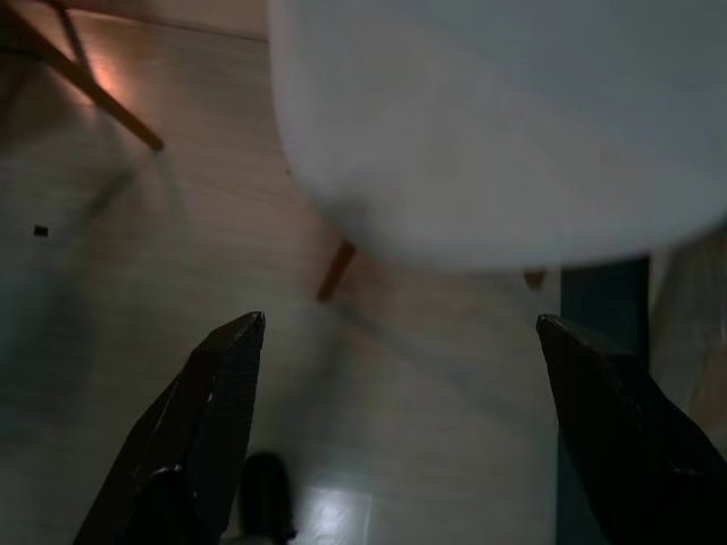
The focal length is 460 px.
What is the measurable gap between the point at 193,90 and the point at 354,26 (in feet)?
1.92

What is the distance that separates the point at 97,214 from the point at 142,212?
0.08 meters

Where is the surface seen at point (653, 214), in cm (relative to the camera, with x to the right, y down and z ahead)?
(25.7, -4.3, 40.1)

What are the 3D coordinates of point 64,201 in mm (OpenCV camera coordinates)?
(-541, -113, 834)

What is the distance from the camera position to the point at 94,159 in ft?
2.77

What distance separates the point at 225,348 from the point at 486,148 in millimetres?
360

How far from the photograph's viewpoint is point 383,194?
0.38 metres

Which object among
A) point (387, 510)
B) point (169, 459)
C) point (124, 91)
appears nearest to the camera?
point (169, 459)

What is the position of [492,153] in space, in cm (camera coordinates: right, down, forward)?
(11.4, -9.6, 39.9)

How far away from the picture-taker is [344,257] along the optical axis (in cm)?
67.2

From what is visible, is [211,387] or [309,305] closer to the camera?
[211,387]

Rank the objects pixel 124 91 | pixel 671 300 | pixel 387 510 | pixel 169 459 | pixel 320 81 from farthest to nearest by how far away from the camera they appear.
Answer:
pixel 124 91
pixel 387 510
pixel 671 300
pixel 320 81
pixel 169 459

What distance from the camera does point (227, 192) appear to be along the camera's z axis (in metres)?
0.84

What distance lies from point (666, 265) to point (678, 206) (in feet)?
0.68

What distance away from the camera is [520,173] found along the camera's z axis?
15.64 inches

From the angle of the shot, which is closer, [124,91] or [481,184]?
[481,184]

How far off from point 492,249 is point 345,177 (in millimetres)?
135

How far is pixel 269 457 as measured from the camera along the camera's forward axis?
69.8 centimetres

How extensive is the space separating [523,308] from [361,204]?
55.8cm

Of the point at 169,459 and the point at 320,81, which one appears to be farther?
the point at 320,81

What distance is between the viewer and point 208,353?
0.09 m

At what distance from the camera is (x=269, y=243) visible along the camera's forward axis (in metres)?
0.82

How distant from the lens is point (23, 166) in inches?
33.09
